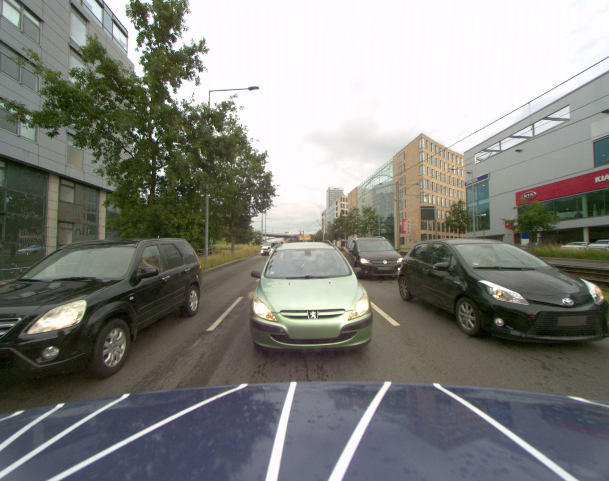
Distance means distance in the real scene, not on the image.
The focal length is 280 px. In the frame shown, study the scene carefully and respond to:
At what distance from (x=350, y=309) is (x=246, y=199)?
26456 millimetres

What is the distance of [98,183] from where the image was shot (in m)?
23.5

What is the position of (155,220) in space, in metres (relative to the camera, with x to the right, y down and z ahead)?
(-5.95, -0.79, 10.89)

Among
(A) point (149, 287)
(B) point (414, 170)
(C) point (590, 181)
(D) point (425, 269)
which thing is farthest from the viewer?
(B) point (414, 170)

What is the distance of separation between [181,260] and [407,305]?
17.0 ft

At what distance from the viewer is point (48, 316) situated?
287 cm

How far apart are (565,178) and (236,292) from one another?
149 ft

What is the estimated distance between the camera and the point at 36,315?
2779 mm

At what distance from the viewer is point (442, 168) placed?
77.3 metres

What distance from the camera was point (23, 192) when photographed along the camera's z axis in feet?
58.3

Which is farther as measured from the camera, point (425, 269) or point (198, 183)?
point (198, 183)

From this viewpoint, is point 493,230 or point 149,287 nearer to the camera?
point 149,287

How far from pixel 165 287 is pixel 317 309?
271cm

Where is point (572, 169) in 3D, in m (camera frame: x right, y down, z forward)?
(32.82, -8.63, 35.56)

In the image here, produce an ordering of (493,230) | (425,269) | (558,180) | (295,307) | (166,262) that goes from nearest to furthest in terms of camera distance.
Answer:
(295,307) → (166,262) → (425,269) → (558,180) → (493,230)

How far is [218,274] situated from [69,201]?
1714 centimetres

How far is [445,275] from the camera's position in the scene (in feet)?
16.1

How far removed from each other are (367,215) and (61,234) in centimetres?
6659

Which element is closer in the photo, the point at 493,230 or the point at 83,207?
the point at 83,207

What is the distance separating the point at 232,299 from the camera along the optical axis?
809 cm

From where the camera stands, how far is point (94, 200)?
23821 millimetres

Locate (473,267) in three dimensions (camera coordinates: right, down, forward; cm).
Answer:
(335, 53, 569)

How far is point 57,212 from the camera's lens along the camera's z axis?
20.0 meters
